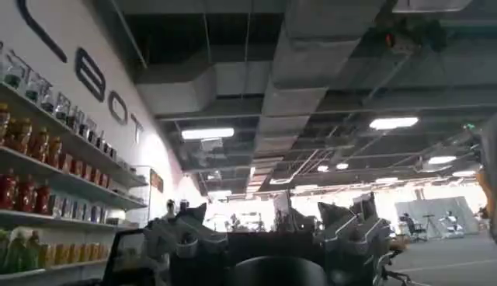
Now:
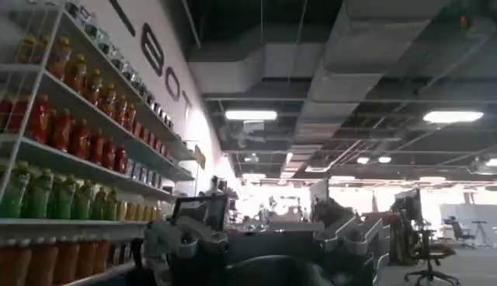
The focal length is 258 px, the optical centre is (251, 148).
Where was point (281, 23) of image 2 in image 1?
[228, 43]
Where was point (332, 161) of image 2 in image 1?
[295, 171]
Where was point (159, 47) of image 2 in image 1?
[99, 71]
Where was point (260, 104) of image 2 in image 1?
[217, 122]
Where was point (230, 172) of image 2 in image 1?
[195, 191]
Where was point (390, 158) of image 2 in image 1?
[347, 164]
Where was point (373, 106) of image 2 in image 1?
[324, 118]
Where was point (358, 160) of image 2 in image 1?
[318, 168]
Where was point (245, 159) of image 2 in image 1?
[208, 177]
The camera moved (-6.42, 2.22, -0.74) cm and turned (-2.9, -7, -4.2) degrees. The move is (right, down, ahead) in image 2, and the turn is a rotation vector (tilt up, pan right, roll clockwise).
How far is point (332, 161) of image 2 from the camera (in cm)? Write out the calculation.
Same point in image 1: (295, 171)
Lens distortion: small
Corrected for the turn = (295, 171) rotated by (2.9, 7, 4.2) degrees = (327, 163)
Shift in x = 327 - 332 = -5 px, too small to triangulate
Depth by eye: about 206.5 cm
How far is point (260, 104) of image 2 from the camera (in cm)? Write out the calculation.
Same point in image 1: (217, 122)
Lens distortion: small
Corrected for the turn = (217, 122) rotated by (2.9, 7, 4.2) degrees = (251, 108)
Shift in x = 251 - 260 = -9 px, too small to triangulate
Depth by eye: about 171.2 cm
